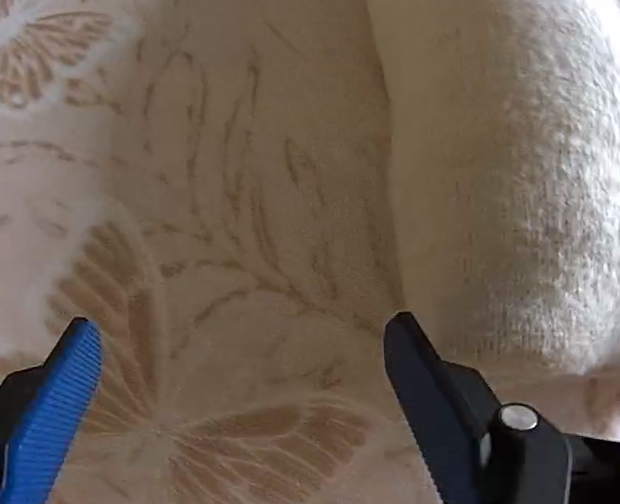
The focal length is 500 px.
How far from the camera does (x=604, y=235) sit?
0.420 feet

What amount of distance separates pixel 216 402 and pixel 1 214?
0.11 metres

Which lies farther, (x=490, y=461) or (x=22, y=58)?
(x=22, y=58)

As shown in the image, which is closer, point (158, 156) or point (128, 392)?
point (128, 392)

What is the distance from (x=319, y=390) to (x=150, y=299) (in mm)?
73

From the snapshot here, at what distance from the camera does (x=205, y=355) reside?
0.18 m

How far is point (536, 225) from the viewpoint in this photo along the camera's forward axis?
0.415ft

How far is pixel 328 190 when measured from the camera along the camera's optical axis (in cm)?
20.5

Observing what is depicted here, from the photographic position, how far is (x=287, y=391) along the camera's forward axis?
0.600 ft

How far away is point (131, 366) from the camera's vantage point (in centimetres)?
17.0

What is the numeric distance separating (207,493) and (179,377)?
4.7 cm

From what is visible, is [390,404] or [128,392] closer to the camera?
[128,392]

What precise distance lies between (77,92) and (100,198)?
0.05m

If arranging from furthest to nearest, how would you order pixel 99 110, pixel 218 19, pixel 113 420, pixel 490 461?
pixel 218 19
pixel 99 110
pixel 113 420
pixel 490 461

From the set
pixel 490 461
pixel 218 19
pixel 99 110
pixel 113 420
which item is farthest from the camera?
pixel 218 19

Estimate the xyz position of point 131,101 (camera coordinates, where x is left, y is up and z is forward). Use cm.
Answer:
(7.6, 6.4, 19.4)

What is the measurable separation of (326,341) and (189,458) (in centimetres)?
6.9

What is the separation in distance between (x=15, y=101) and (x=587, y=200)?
0.22 meters

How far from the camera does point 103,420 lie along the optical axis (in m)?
0.17

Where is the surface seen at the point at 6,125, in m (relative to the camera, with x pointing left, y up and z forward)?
(0.128, 0.052, 0.176)

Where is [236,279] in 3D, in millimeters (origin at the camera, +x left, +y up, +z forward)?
(28, -11, 187)

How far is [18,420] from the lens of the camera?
0.07 metres

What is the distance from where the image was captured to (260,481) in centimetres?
17.5
